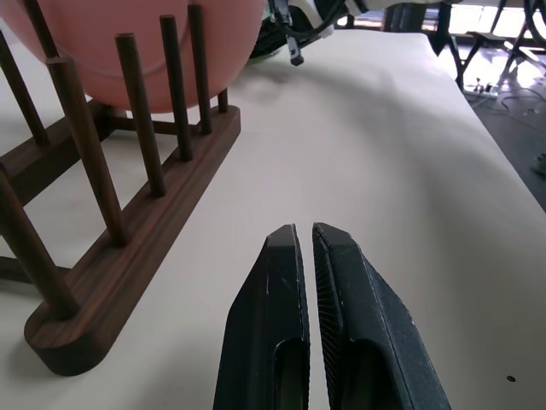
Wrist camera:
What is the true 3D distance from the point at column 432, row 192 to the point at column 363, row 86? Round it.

0.21 meters

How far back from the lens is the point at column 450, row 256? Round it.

0.19 meters

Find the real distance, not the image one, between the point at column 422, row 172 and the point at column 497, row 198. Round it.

0.05 meters

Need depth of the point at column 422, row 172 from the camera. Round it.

0.25 meters

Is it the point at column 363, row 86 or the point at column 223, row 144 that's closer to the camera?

the point at column 223, row 144

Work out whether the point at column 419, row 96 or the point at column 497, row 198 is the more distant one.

the point at column 419, row 96

